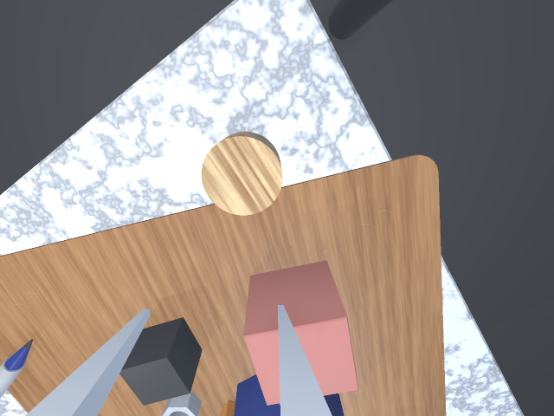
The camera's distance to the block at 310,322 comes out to 13.7 cm.
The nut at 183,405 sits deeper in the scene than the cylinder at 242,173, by 8.1 cm.
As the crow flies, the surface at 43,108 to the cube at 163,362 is 104.4 cm.
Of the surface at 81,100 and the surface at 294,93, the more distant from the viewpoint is the surface at 81,100.
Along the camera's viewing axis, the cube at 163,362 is 17.0 cm out.
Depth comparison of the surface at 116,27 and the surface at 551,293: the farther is the surface at 551,293.
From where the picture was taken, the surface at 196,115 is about 15.3 cm away.
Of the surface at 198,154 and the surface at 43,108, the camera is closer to the surface at 198,154.
